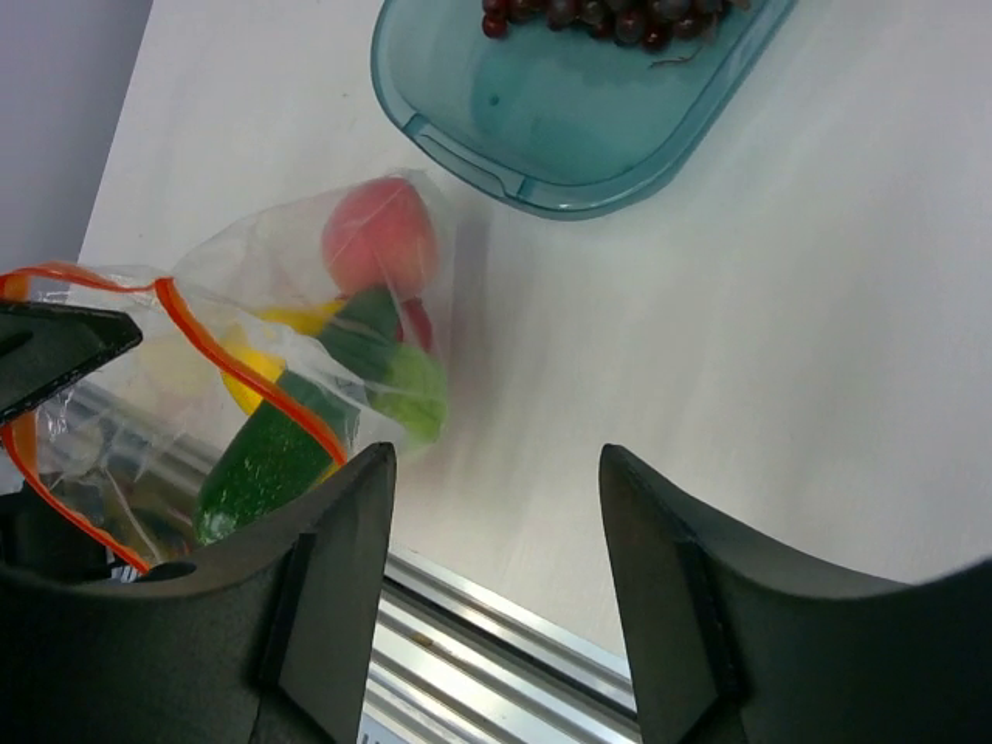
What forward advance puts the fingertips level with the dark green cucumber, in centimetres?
approx. 6.8 cm
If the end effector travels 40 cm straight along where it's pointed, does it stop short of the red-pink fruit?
no
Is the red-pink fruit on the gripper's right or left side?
left
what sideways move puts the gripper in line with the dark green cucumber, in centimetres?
left 10.2 cm
